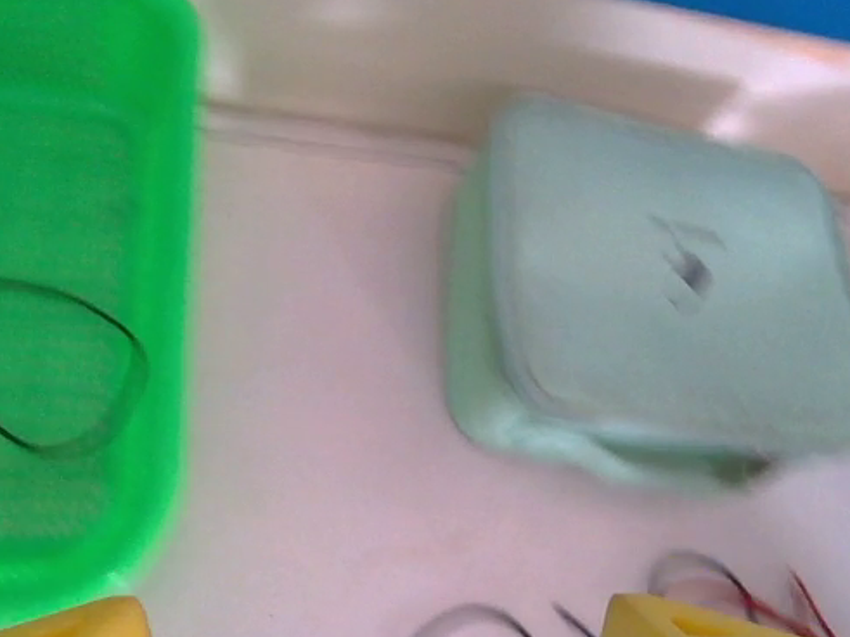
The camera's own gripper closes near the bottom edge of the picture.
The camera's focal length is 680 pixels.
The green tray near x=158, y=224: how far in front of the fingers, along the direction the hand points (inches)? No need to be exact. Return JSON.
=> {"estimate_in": 11}
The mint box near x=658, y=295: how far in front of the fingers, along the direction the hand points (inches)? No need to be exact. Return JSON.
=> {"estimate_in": 13}
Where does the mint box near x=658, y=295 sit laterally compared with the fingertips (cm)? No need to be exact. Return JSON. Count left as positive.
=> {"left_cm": -17}
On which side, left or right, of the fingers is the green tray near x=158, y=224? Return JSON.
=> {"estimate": "left"}
